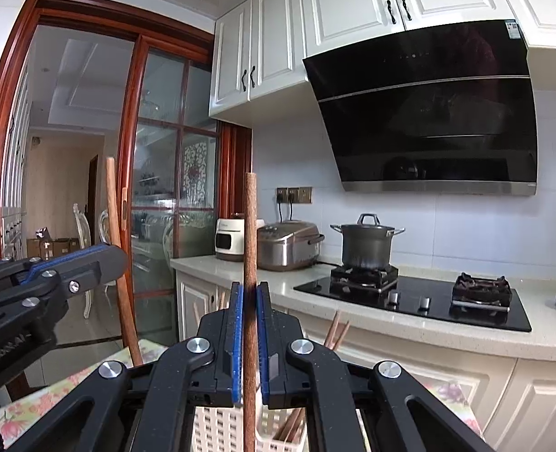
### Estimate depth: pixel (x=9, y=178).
Somewhere near 146 cm.

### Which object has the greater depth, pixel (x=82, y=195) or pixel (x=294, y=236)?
Pixel (x=82, y=195), it's more distant.

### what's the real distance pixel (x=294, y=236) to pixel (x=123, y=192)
They're about 90 cm apart.

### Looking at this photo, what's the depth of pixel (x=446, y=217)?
The camera is 106 cm from pixel (x=446, y=217).

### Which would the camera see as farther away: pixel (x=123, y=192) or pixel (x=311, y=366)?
That would be pixel (x=123, y=192).

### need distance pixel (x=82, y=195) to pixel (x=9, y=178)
It comes to 380 cm.

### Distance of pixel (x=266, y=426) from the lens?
33 cm, roughly.

